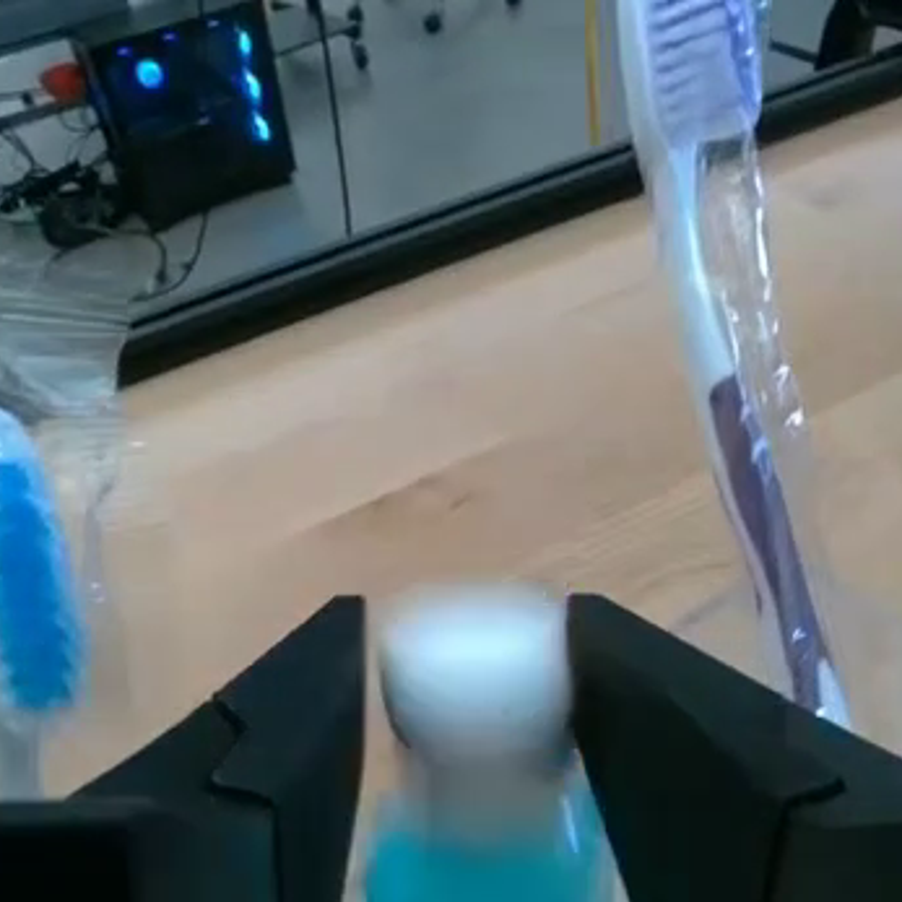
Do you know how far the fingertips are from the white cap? ~1.7 cm
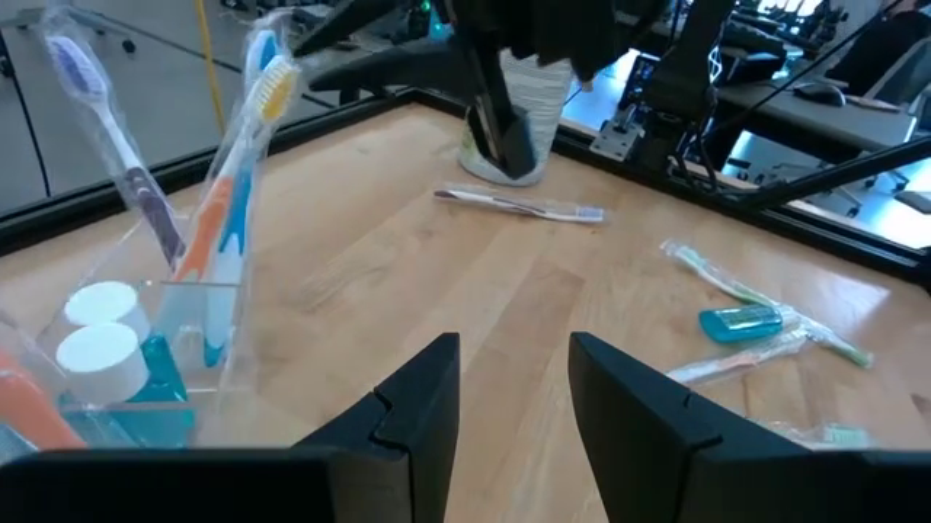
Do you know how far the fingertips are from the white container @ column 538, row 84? ~43.5 cm
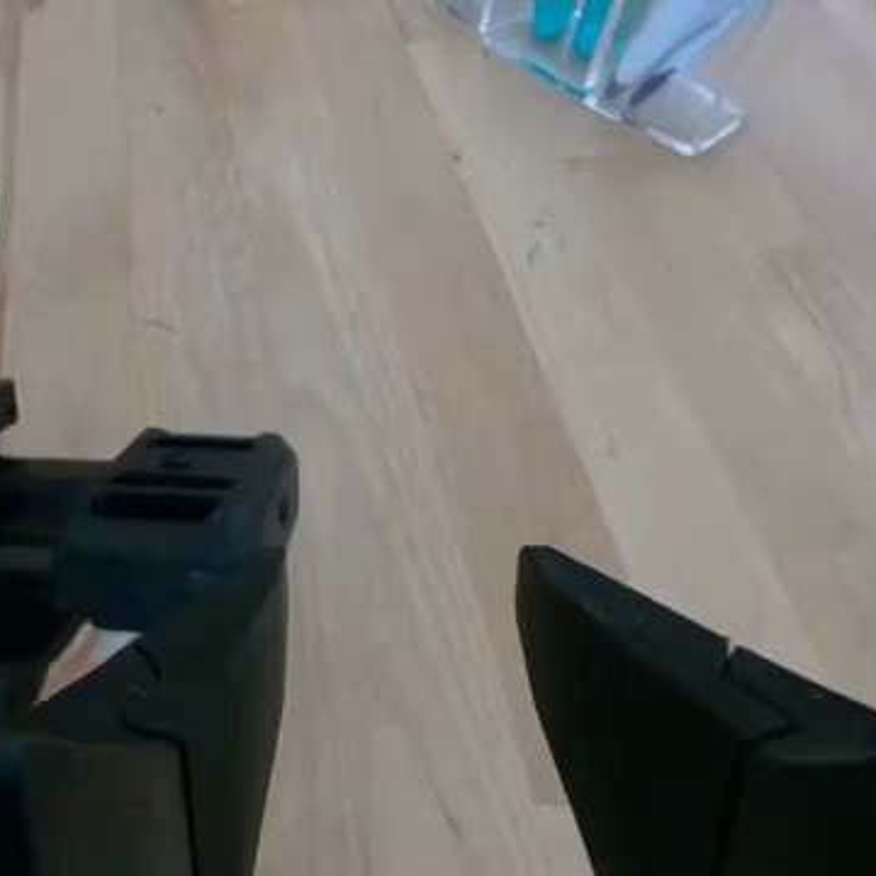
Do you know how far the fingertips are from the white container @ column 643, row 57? ~32.1 cm
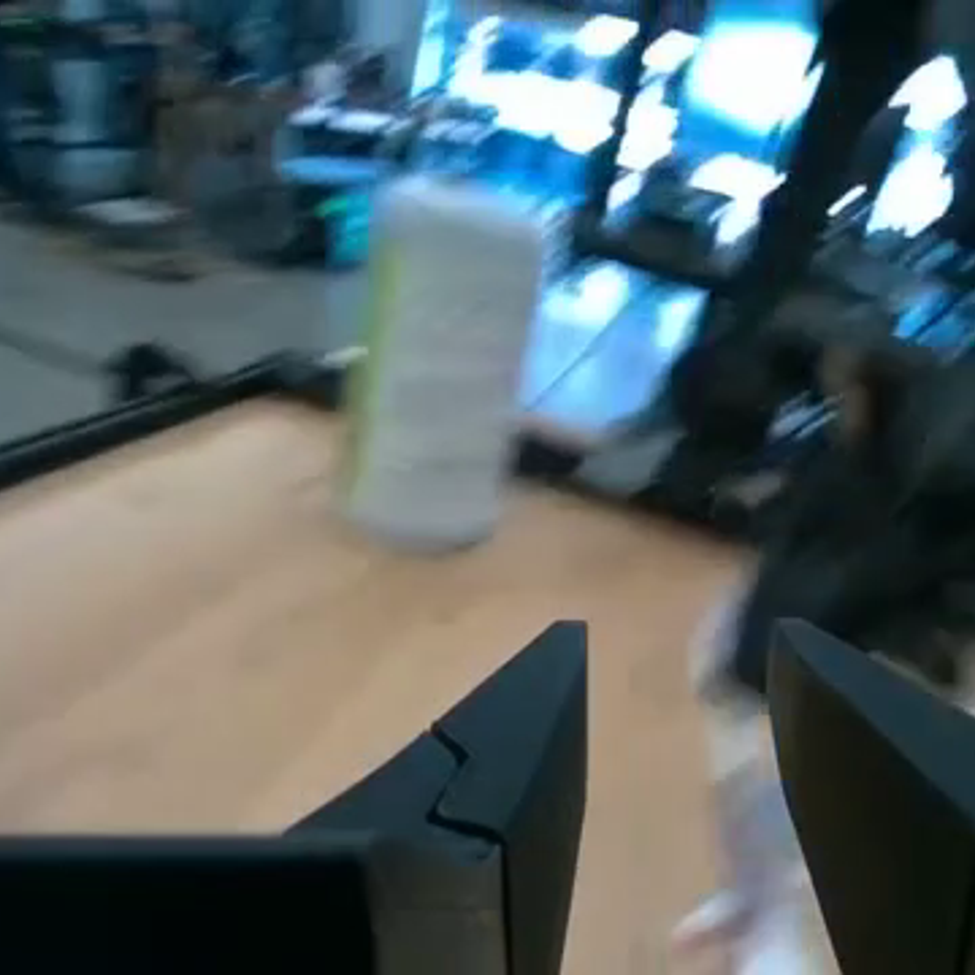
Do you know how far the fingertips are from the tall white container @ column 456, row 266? ~41.3 cm
